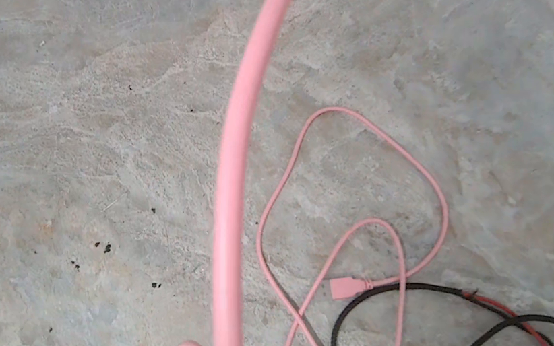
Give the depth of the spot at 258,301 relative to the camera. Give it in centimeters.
35.9 cm

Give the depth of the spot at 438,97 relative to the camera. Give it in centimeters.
45.0 cm

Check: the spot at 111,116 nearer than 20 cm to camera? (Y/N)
N

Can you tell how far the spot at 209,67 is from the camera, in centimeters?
41.5 cm

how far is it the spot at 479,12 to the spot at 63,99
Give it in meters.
0.425 m

